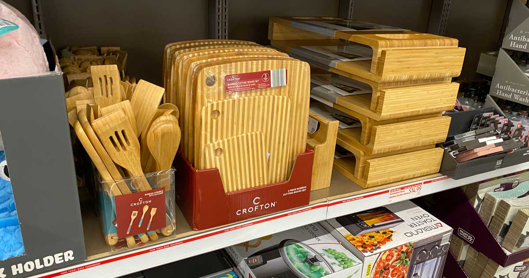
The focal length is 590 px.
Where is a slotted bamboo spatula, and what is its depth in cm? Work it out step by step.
Pixel: (122, 147)
Opposite edges: (108, 115), (158, 237)
Apparent size = √((158 - 108)² + (237 - 115)²) = 132 px
True size ≈ 27.4 cm
Distance from the camera = focal length × true size / apparent size = 590 × 27.4 / 132 = 122.5 cm
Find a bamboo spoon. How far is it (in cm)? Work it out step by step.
Pixel: (109, 167)
Opposite edges: (81, 110), (143, 242)
Apparent size = √((143 - 81)² + (242 - 110)²) = 146 px
True size ≈ 30.2 cm
Distance from the camera = focal length × true size / apparent size = 590 × 30.2 / 146 = 122.0 cm
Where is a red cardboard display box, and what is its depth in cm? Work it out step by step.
Pixel: (240, 203)
Opposite edges: (176, 199), (310, 188)
Apparent size = √((310 - 176)² + (199 - 188)²) = 134 px
True size ≈ 32.0 cm
Distance from the camera = focal length × true size / apparent size = 590 × 32.0 / 134 = 140.9 cm
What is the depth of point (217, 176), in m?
1.334
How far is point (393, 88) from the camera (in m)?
1.588
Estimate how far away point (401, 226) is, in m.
1.860
